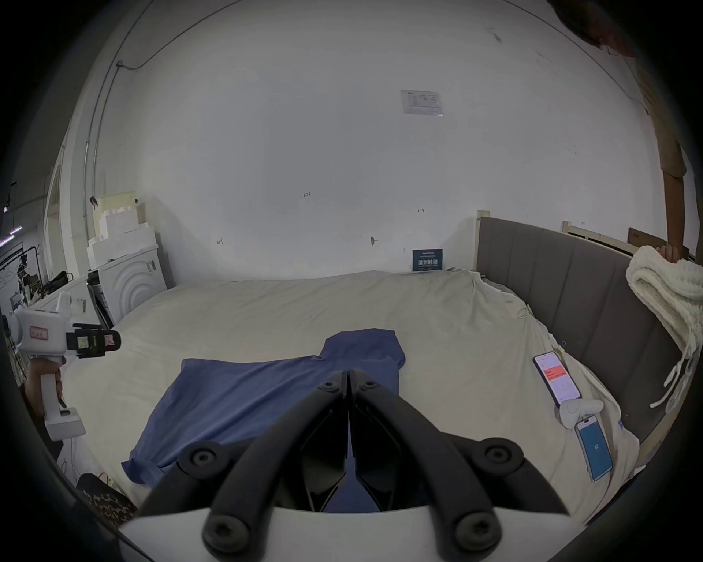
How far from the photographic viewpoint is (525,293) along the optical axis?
573 mm

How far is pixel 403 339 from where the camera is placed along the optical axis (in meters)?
0.556

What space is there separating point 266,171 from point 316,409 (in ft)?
4.112

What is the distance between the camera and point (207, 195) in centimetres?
107.4

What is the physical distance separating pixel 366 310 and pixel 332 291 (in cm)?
24.8

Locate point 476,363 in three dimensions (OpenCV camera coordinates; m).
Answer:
(0.302, 0.198, 0.420)

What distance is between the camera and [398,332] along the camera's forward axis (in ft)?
1.935

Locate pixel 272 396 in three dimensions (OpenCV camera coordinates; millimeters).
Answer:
(-176, 253, 392)

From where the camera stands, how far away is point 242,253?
3.912ft

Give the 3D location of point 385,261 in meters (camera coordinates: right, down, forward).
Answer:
(0.186, -0.111, 1.153)

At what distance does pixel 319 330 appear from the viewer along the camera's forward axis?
24.85 inches

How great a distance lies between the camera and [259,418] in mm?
334

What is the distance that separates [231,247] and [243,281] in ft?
0.782

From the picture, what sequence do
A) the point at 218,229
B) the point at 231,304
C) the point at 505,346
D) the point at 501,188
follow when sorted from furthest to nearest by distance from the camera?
1. the point at 218,229
2. the point at 501,188
3. the point at 231,304
4. the point at 505,346

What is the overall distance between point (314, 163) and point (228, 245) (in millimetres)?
746

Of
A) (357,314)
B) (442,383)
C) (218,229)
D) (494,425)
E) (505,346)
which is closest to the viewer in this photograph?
(494,425)

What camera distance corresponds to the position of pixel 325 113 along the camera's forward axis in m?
0.883

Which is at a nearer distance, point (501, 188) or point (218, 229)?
point (501, 188)

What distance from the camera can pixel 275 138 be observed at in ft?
3.088

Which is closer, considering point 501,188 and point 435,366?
point 435,366

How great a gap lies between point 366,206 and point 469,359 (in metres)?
0.884

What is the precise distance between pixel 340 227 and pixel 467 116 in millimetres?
1011
